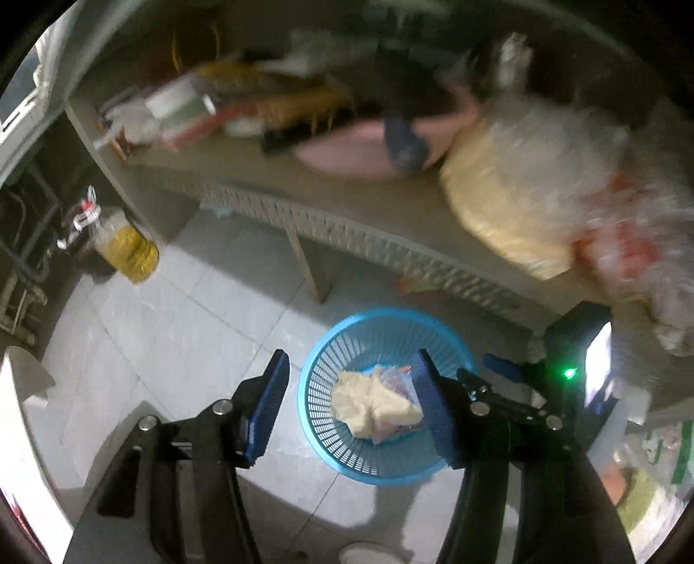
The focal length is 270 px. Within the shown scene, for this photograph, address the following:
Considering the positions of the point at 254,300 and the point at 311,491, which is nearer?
the point at 311,491

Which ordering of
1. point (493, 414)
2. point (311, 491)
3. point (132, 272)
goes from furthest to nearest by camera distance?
1. point (132, 272)
2. point (311, 491)
3. point (493, 414)

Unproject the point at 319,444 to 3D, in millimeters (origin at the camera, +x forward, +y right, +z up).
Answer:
(305, -36, -199)

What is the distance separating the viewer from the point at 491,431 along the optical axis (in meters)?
0.061

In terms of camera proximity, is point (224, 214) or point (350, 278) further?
point (224, 214)

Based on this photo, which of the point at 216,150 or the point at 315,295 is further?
the point at 315,295

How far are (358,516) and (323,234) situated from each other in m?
0.524

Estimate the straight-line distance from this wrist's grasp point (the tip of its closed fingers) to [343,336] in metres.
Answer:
0.268

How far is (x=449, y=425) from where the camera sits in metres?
0.071

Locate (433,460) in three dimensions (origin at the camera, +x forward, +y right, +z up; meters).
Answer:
(0.314, 0.125, -0.244)

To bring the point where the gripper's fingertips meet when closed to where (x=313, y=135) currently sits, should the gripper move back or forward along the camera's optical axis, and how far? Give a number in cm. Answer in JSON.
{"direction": "forward", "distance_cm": 3.6}

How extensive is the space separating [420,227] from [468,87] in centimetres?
22.7

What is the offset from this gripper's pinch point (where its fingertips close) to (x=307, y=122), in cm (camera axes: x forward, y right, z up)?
(3.6, -2.9, 15.9)

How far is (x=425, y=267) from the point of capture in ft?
0.833

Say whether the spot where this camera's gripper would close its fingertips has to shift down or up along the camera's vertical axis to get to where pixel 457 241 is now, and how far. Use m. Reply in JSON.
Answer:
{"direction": "up", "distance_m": 0.084}

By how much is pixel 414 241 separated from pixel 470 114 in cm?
15.0

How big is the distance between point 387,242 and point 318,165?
111 millimetres

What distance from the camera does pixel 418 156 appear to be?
0.142 m

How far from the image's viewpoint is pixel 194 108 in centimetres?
32.9

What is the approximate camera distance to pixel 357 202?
0.275m

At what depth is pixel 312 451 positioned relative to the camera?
0.471 metres

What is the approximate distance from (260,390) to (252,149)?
0.388m

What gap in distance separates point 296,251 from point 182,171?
254 mm

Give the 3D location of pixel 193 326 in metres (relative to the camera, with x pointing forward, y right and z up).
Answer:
(0.624, -0.410, -0.093)

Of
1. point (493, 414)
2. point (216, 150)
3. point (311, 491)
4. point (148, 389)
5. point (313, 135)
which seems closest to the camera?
point (493, 414)

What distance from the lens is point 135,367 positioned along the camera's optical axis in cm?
57.5

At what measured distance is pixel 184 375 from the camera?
0.562 m
